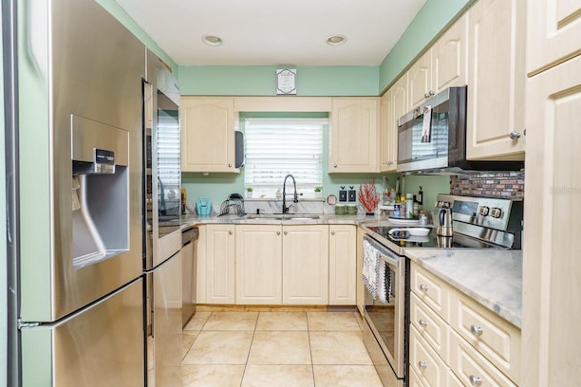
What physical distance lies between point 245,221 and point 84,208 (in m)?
2.01

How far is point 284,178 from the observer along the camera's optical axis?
3643 mm

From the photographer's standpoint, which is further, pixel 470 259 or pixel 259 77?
pixel 259 77

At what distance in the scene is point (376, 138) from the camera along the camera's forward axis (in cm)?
328

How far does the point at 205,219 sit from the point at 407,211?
1.96 m

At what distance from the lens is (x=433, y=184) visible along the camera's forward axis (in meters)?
2.74

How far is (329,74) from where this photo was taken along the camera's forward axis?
3.29 meters

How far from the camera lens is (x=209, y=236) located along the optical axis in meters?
3.00

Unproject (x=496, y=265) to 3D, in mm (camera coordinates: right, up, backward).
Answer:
(867, -300, -1312)

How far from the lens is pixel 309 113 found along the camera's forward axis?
143 inches

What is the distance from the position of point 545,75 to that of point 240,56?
281 centimetres

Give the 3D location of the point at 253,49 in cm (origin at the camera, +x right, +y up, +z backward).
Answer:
(-34, 135, -290)

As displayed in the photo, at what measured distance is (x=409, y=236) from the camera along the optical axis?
199cm

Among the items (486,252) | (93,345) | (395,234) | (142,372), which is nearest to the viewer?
(93,345)

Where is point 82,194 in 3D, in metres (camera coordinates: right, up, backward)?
(-0.68, 0.00, -1.01)

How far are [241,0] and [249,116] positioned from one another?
61.4 inches

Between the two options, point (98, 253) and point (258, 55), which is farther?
point (258, 55)

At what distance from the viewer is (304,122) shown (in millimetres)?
3616

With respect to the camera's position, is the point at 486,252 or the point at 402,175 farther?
the point at 402,175

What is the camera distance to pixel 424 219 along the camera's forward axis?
2.69m

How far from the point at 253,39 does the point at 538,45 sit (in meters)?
2.41

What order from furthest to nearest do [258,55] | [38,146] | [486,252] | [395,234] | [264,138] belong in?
[264,138] → [258,55] → [395,234] → [486,252] → [38,146]

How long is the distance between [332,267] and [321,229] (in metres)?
0.38
